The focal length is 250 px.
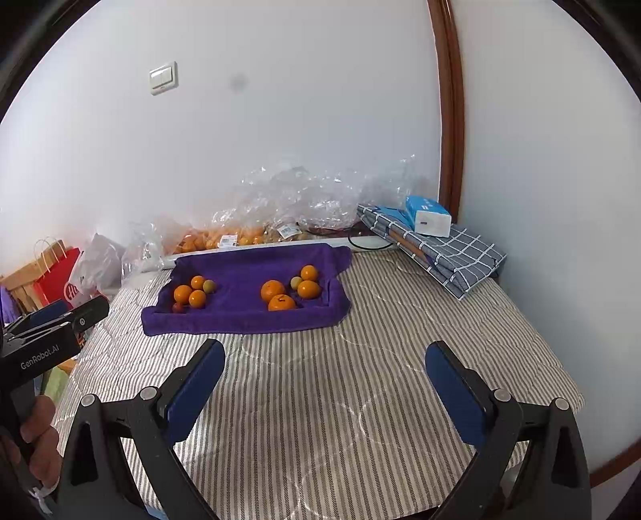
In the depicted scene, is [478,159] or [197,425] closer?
[197,425]

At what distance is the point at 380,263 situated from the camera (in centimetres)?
51.6

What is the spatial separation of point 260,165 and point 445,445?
0.701 meters

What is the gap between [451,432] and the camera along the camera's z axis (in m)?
0.214

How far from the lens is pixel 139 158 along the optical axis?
51.9cm

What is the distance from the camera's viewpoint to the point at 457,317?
1.202 feet

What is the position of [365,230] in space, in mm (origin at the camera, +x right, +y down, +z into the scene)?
(97, -97, 577)

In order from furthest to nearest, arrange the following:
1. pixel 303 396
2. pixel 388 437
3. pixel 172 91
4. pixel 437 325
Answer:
1. pixel 172 91
2. pixel 437 325
3. pixel 303 396
4. pixel 388 437

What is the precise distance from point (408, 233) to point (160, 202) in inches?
27.11

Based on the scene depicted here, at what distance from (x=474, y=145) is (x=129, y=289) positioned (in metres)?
0.992

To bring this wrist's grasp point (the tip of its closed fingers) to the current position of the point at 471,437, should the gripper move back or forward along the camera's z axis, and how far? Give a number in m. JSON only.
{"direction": "back", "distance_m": 0.069}

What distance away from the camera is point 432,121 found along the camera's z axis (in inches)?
22.89

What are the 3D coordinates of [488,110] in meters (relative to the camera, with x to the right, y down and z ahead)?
(0.405, -0.401, 0.414)

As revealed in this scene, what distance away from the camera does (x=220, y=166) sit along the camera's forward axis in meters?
0.588

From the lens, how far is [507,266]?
48.2 cm

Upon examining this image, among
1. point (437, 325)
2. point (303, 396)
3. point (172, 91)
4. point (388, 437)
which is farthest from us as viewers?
point (172, 91)

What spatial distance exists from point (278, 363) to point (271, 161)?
514 millimetres

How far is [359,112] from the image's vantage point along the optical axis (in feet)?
1.833

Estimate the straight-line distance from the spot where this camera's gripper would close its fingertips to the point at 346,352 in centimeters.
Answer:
22.1

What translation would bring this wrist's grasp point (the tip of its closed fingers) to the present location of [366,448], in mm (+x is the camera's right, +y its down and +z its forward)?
(44, 156, 87)

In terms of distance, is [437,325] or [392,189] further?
[392,189]

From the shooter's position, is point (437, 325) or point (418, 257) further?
point (418, 257)

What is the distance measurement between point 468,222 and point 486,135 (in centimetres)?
26.7

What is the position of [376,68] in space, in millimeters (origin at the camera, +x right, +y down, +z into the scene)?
(140, -549, 489)

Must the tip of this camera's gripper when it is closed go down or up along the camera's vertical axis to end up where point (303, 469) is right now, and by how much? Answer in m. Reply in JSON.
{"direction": "down", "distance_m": 0.173}

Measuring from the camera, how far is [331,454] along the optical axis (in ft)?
0.700

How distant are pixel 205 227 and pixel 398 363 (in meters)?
0.623
